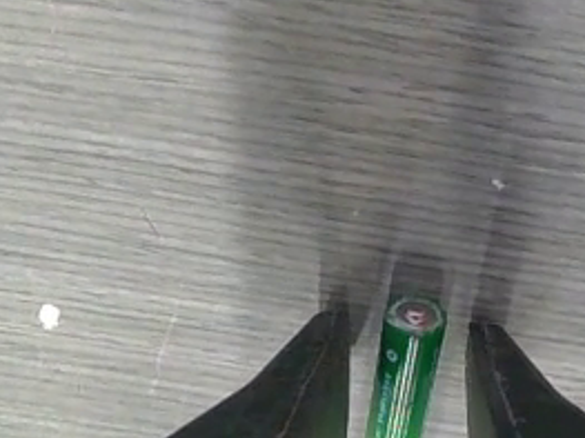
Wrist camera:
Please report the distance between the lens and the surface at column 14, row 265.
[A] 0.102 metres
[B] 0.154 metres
B
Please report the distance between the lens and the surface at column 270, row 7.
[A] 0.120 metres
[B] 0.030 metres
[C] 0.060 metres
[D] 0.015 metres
A
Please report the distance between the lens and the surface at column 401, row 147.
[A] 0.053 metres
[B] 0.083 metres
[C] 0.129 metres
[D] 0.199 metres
C
